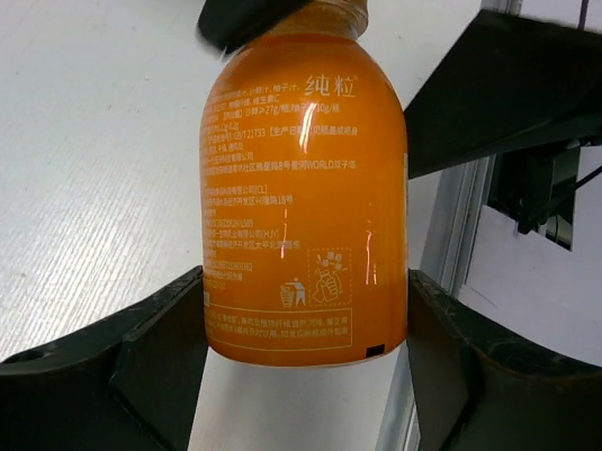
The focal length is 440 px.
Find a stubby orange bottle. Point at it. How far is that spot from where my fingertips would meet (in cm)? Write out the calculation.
Where the fingertips would meet: pixel (308, 278), depth ≈ 14.9 cm
Stubby orange bottle: pixel (304, 174), depth ≈ 10.7 cm
Ahead = object depth − fingertip depth = 10.7 − 14.9 = -4.2 cm
Right of the fingertips ≈ 0.0 cm
Down from the fingertips ≈ -3.0 cm
Straight-line distance = √(ahead² + right² + down²) = √((-4.2)² + 0.0² + (-3.0)²) = 5.2 cm
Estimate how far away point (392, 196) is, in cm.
11.8
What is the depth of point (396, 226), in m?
0.120
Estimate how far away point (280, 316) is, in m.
0.110
